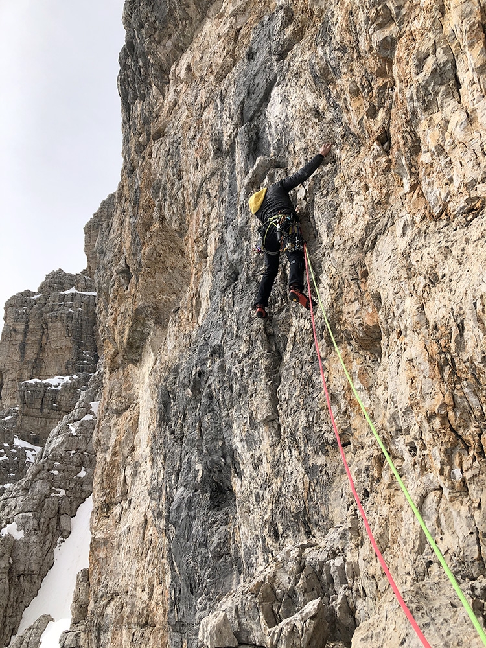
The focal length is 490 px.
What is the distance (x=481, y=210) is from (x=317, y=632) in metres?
3.54

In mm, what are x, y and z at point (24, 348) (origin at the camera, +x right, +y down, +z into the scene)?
(-20595, 2349, 46031)

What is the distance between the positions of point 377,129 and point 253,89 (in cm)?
344

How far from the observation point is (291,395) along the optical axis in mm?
5652

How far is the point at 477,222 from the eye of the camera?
3.39 m

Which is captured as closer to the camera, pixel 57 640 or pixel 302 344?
pixel 302 344

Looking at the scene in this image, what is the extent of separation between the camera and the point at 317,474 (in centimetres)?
505

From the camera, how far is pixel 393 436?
412cm

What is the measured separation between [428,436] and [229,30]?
334 inches

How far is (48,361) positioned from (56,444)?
1587 centimetres

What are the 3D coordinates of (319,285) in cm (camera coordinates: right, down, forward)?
(87, -44, 554)

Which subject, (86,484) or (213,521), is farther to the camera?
(86,484)

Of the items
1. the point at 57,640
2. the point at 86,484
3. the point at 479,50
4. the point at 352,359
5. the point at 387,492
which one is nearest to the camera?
the point at 479,50

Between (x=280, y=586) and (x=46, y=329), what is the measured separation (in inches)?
1814

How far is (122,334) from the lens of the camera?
13633mm

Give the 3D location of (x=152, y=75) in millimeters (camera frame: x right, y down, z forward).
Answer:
(-2258, -6208, 12211)

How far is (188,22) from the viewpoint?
10812 mm

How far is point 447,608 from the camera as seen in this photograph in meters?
3.12

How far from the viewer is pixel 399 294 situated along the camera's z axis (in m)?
4.12

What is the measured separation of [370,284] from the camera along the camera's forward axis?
4.63m

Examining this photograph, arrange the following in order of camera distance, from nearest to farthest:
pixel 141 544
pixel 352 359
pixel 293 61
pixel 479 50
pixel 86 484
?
pixel 479 50
pixel 352 359
pixel 293 61
pixel 141 544
pixel 86 484

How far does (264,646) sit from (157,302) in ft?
27.7

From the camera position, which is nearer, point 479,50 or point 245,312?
point 479,50
